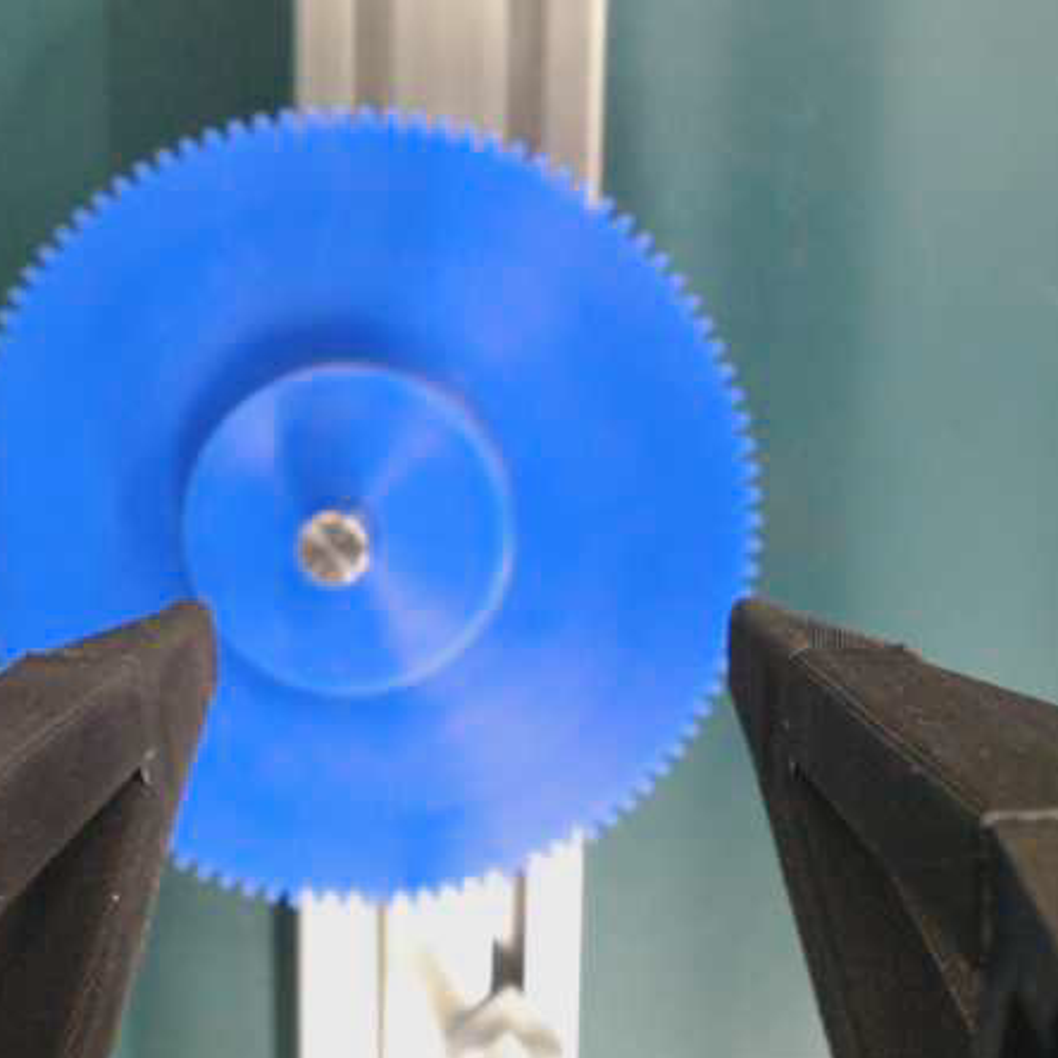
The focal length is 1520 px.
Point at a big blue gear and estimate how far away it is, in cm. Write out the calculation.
Location: (358, 387)
Edge pixels: (83, 210), (647, 789)
Size in the image = √((647 − 83)² + (789 − 210)²) = 808 px
Actual size ≈ 15.9 cm
Depth = focal length × actual size / size in the image = 1520 × 15.9 / 808 = 29.9 cm
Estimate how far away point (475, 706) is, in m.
0.304
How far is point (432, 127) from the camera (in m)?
0.289
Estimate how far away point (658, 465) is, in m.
0.296
